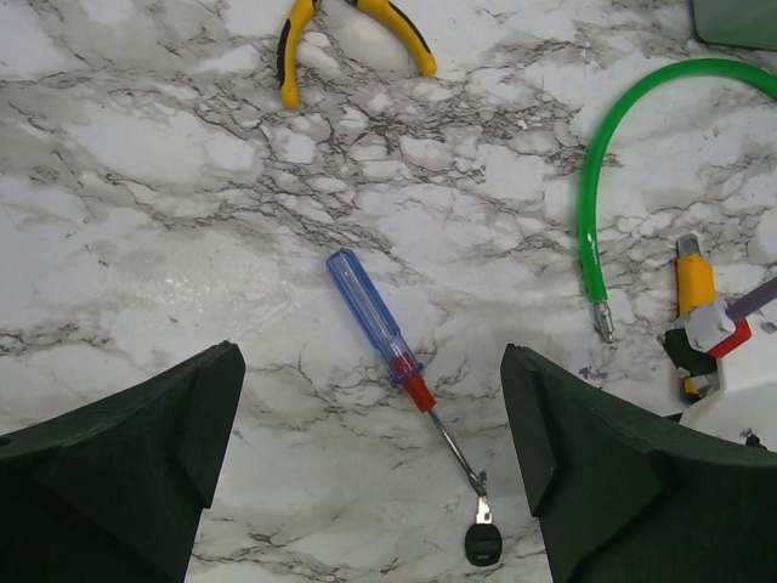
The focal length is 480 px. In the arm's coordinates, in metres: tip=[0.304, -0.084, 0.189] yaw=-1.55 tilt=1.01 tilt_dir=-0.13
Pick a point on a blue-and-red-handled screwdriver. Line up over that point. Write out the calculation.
Blue-and-red-handled screwdriver: at (379, 324)
Going straight down, the gripper lands at: (322, 354)
Gap right in the image ≈ 0.035 m
Gap up in the image ≈ 0.019 m
Image right, in the arm's axes = (cos(yaw), sin(yaw)) = (cos(-1.55), sin(-1.55)) = (0.021, -1.000)
Image up, in the arm's axes = (-sin(yaw), cos(yaw)) = (1.000, 0.021)
Move = gap right · image right + gap up · image up = 0.035 · (0.021, -1.000) + 0.019 · (1.000, 0.021) = (0.020, -0.035) m
Target = tip + move = (0.304, -0.084) + (0.020, -0.035) = (0.324, -0.119) m
Length of the move = √(0.020² + (-0.035)²) = 0.040 m
Lined up before the move (within 0.02 m)? 0.040 ≥ 0.02, so no
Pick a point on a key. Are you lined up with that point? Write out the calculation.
Key: at (483, 537)
Going straight down, the gripper lands at: (322, 354)
Gap right in the image ≈ 0.114 m
Gap up in the image ≈ -0.127 m
Image right, in the arm's axes = (cos(yaw), sin(yaw)) = (cos(-1.55), sin(-1.55)) = (0.021, -1.000)
Image up, in the arm's axes = (-sin(yaw), cos(yaw)) = (1.000, 0.021)
Move = gap right · image right + gap up · image up = 0.114 · (0.021, -1.000) + (-0.127) · (1.000, 0.021) = (-0.125, -0.117) m
Target = tip + move = (0.304, -0.084) + (-0.125, -0.117) = (0.179, -0.201) m
Length of the move = √((-0.125)² + (-0.117)²) = 0.171 m
Lined up (within 0.02 m)? 0.171 ≥ 0.02, so no
